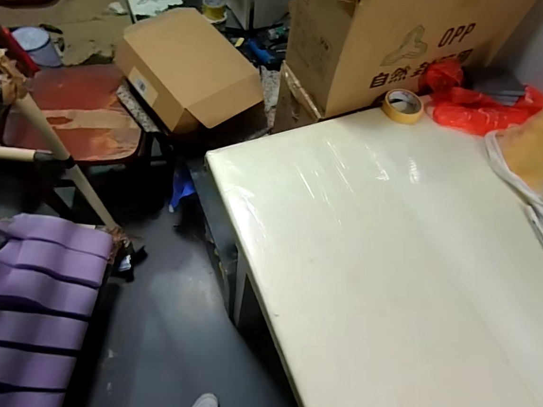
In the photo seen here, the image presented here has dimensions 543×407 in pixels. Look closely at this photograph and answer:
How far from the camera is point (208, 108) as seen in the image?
928mm

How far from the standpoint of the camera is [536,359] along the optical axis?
1.786 ft

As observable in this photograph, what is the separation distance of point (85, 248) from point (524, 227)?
1071 mm

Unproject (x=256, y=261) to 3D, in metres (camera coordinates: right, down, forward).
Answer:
(-0.025, 0.096, 0.597)

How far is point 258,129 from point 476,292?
0.733 meters

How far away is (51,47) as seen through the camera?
1465 mm

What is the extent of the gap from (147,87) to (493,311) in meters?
0.960

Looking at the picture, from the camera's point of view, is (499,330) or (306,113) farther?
(306,113)

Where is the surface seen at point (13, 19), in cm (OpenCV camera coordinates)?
(-143.2, -102.5, 188.6)

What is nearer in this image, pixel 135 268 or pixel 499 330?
pixel 499 330

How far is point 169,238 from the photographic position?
4.442 ft

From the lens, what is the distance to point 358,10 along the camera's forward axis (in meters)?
0.560

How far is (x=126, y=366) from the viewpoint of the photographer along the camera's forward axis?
1.155 meters

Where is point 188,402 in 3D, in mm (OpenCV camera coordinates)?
(-255, 614, 1132)

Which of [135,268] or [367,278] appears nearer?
[367,278]

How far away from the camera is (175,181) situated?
120.2 centimetres

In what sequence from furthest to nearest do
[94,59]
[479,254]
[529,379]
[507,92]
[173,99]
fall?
[94,59]
[173,99]
[507,92]
[479,254]
[529,379]

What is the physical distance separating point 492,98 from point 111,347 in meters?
1.316

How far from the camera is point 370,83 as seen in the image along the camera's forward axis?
2.398 ft

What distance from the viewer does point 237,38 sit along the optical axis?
4.275ft

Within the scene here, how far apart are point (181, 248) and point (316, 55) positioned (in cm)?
90.8

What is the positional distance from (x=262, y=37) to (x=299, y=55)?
623 millimetres

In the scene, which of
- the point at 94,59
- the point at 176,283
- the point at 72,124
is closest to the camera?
the point at 72,124
